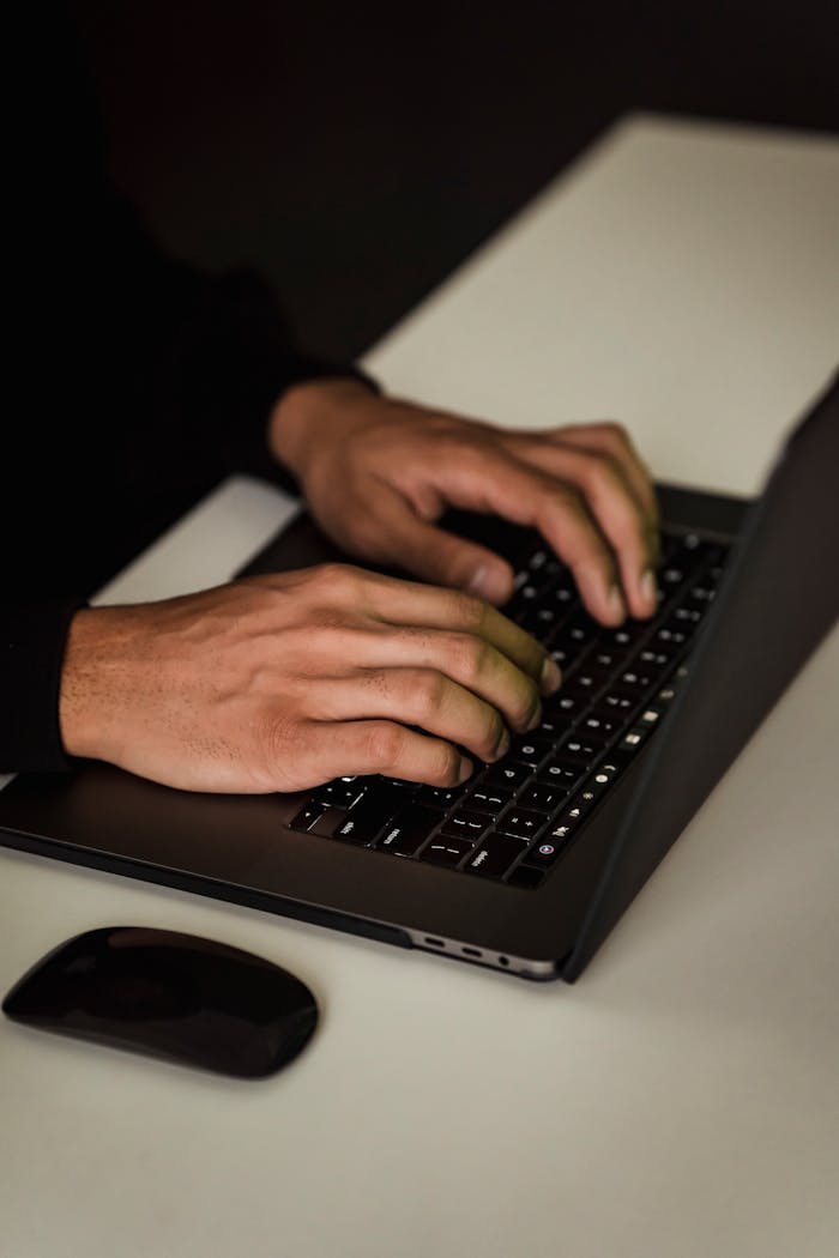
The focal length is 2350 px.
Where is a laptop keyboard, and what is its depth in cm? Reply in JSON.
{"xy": [555, 751], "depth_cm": 107.6}
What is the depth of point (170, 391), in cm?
147.0
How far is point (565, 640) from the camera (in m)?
1.167
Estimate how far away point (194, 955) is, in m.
0.981
